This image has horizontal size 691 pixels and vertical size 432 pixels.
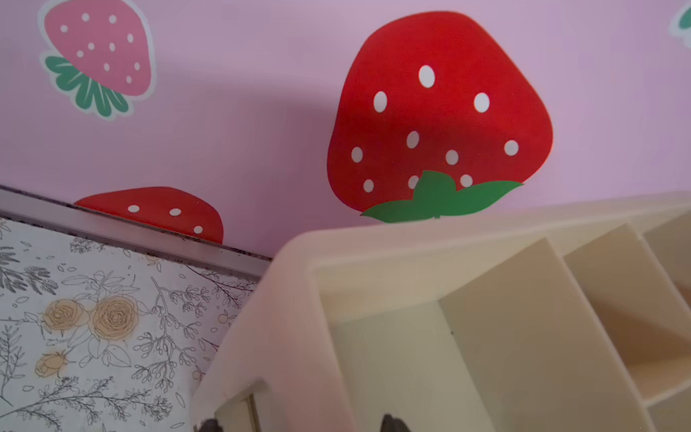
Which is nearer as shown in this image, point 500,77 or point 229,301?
point 500,77

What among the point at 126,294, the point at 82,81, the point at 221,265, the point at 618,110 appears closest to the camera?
the point at 82,81

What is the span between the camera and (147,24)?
20.4cm

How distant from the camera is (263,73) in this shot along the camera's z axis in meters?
0.228

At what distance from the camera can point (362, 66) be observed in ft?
0.746

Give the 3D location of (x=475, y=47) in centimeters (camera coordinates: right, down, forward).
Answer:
(7.6, -9.4, 22.2)

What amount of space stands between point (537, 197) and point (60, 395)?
1.365 ft

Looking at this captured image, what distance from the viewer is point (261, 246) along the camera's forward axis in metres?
0.373

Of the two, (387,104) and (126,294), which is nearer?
(387,104)

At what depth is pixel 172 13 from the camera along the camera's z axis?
0.201 meters

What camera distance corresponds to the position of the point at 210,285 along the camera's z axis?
1.079 ft

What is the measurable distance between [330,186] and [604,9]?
197mm

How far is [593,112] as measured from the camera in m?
0.253

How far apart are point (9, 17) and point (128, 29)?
0.074 metres

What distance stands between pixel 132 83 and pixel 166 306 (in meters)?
0.183

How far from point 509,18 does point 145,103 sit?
24.4 centimetres

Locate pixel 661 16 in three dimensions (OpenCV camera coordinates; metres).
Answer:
(0.168, -0.099, 0.212)

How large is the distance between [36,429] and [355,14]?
13.68 inches

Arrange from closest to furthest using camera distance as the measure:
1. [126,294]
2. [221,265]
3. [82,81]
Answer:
1. [82,81]
2. [126,294]
3. [221,265]

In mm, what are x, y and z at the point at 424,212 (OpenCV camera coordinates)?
(71, -1, 327)

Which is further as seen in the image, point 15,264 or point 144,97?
point 15,264

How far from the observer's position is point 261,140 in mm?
268

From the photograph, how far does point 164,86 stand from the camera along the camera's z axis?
233 mm
